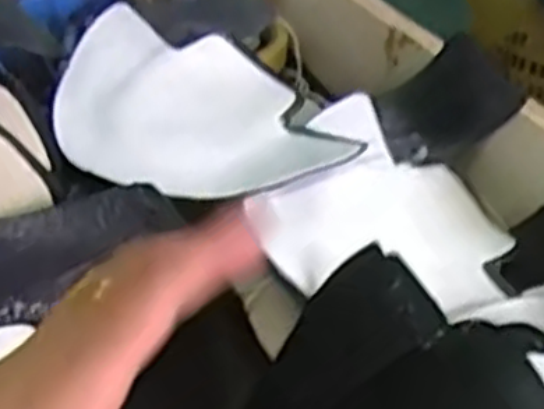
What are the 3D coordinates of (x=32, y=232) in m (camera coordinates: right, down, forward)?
(-0.109, 0.013, 0.426)

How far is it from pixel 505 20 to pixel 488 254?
4.367 feet

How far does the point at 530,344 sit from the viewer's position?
0.40m

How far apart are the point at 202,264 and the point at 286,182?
0.19m

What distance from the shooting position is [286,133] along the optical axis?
52.0 cm

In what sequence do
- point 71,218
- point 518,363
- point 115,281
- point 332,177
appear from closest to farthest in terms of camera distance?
point 115,281 → point 518,363 → point 71,218 → point 332,177

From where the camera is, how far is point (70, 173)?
1.525 feet

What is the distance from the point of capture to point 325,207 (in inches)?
18.80

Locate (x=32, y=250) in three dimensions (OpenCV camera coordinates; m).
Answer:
(-0.109, 0.021, 0.426)

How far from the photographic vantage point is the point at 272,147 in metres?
0.51

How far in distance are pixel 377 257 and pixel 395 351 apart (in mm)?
49

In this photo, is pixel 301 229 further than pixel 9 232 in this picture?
Yes

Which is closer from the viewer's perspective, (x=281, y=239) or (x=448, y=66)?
(x=281, y=239)

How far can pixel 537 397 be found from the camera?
37.8 centimetres

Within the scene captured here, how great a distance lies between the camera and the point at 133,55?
53.3 centimetres

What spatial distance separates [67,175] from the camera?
18.27 inches

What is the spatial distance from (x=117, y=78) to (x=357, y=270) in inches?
7.05

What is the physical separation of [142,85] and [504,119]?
0.20 meters

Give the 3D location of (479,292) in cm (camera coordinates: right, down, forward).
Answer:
(9.8, 4.1, 46.4)

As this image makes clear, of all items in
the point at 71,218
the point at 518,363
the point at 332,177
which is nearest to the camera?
the point at 518,363

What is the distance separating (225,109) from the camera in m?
0.52

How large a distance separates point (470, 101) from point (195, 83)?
0.15 meters

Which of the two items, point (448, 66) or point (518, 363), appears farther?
point (448, 66)
